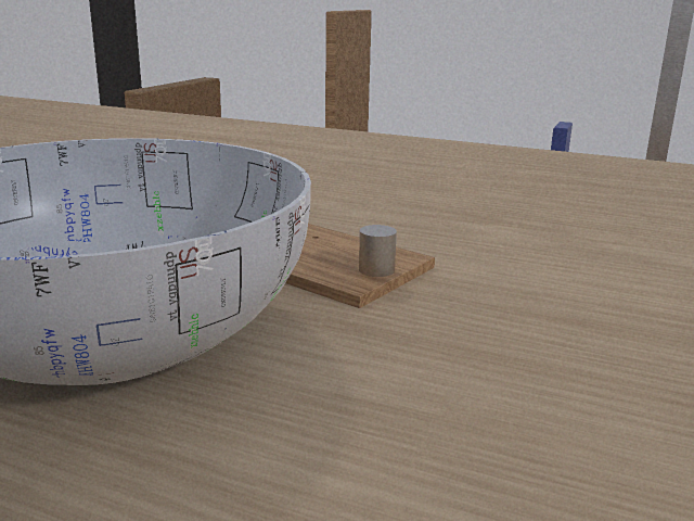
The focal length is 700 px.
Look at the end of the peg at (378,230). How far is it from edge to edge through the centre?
Approx. 1.1 inches
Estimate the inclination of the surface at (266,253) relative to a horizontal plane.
Approx. 83°
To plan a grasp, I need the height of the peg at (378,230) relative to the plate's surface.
Approx. 1.3 inches
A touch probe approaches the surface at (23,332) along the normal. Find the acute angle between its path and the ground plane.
Approx. 16°
